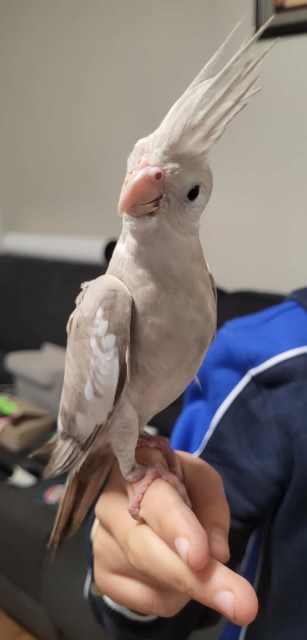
[INFO] distance from camera to the cockatiel near 147,298: 305 mm
